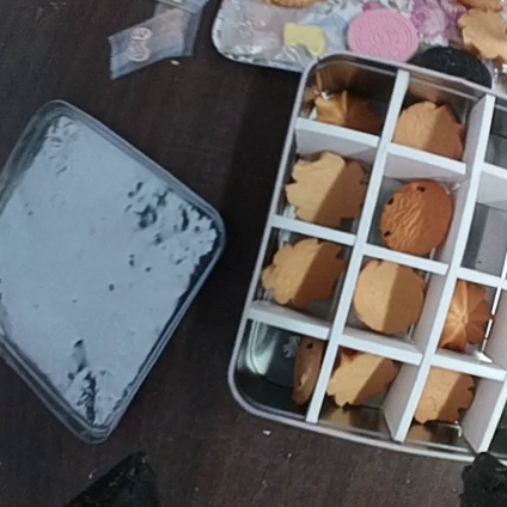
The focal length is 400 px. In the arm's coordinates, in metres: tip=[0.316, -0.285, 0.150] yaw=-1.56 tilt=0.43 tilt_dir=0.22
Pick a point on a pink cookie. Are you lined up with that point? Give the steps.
Pink cookie: at (382, 32)
Going straight down, the gripper lands at: (328, 384)
Error right in the image ≈ 0.033 m
Error up in the image ≈ 0.202 m
Image right, in the arm's axes = (cos(yaw), sin(yaw)) = (cos(-1.56), sin(-1.56)) = (0.011, -1.000)
Image up, in the arm's axes = (-sin(yaw), cos(yaw)) = (1.000, 0.011)
Move = error right × image right + error up × image up = 0.033 × (0.011, -1.000) + 0.202 × (1.000, 0.011) = (0.202, -0.031) m
Goal = tip + move = (0.316, -0.285) + (0.202, -0.031) = (0.518, -0.316) m
Distance to move = √(0.202² + (-0.031)²) = 0.204 m
Lined up (within 0.02 m)? 0.204 ≥ 0.02, so no
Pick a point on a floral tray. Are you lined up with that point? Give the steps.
Floral tray: at (249, 26)
Going straight down, the gripper lands at: (328, 384)
Error right in the image ≈ -0.049 m
Error up in the image ≈ 0.205 m
Image right, in the arm's axes = (cos(yaw), sin(yaw)) = (cos(-1.56), sin(-1.56)) = (0.011, -1.000)
Image up, in the arm's axes = (-sin(yaw), cos(yaw)) = (1.000, 0.011)
Move = error right × image right + error up × image up = -0.049 × (0.011, -1.000) + 0.205 × (1.000, 0.011) = (0.204, 0.051) m
Goal = tip + move = (0.316, -0.285) + (0.204, 0.051) = (0.520, -0.234) m
Distance to move = √(0.204² + 0.051²) = 0.210 m
Lined up (within 0.02 m)? 0.210 ≥ 0.02, so no
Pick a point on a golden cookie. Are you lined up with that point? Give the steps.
Golden cookie: at (416, 218)
Going straight down, the gripper lands at: (328, 384)
Error right in the image ≈ 0.045 m
Error up in the image ≈ 0.081 m
Image right, in the arm's axes = (cos(yaw), sin(yaw)) = (cos(-1.56), sin(-1.56)) = (0.011, -1.000)
Image up, in the arm's axes = (-sin(yaw), cos(yaw)) = (1.000, 0.011)
Move = error right × image right + error up × image up = 0.045 × (0.011, -1.000) + 0.081 × (1.000, 0.011) = (0.081, -0.044) m
Goal = tip + move = (0.316, -0.285) + (0.081, -0.044) = (0.397, -0.329) m
Distance to move = √(0.081² + (-0.044)²) = 0.092 m
Lined up (within 0.02 m)? 0.092 ≥ 0.02, so no
